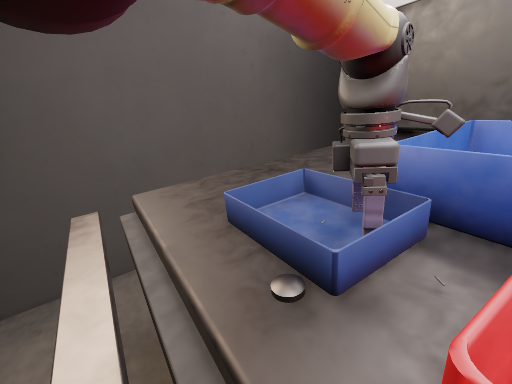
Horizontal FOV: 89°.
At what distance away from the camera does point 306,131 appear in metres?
2.162

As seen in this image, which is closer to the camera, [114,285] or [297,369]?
[297,369]

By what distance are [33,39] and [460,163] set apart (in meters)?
1.650

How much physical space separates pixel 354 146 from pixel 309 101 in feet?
6.407

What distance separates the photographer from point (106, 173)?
1.456 m

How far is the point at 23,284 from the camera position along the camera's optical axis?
137.5 cm

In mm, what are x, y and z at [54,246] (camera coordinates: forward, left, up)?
(1408, 1087, -294)

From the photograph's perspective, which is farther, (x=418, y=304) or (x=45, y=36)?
(x=45, y=36)

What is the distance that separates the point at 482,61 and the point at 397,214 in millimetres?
761

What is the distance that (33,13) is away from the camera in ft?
0.301

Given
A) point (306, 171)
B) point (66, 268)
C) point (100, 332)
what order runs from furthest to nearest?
point (306, 171) > point (66, 268) > point (100, 332)

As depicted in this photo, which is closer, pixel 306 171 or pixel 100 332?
pixel 100 332

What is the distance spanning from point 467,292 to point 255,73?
178.6cm

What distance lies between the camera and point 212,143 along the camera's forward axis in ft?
5.734

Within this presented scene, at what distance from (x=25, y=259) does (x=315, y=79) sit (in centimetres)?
220.7

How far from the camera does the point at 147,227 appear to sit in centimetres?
52.3

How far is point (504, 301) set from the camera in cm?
10.5

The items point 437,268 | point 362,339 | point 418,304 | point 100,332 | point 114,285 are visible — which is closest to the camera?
point 362,339

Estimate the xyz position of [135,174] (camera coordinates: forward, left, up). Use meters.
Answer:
(1.538, 0.710, 0.103)

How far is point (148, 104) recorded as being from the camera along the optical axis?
1485 millimetres

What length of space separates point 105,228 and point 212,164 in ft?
2.468

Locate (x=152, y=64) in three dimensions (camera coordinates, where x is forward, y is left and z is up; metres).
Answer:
(1.447, 0.574, 0.707)

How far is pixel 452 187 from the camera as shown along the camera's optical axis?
0.375 meters
